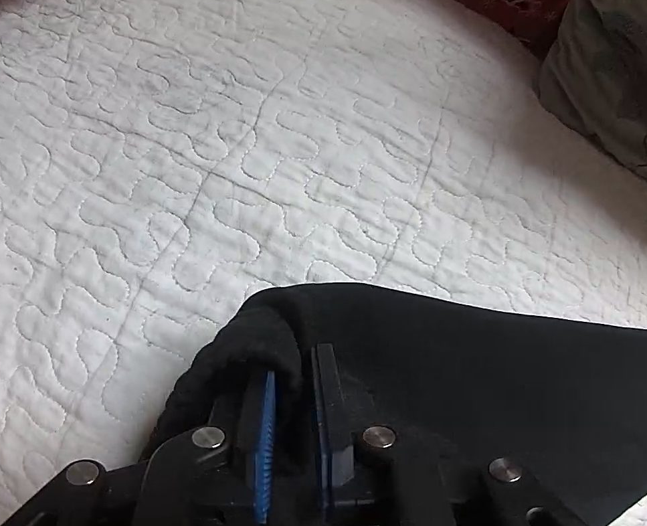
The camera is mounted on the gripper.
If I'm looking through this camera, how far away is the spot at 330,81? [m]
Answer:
The camera is 0.228 metres from the spot at 330,81.
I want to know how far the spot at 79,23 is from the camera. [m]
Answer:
Maybe 0.203 metres.
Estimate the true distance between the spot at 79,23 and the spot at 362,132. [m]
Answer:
Estimated: 0.201 metres.
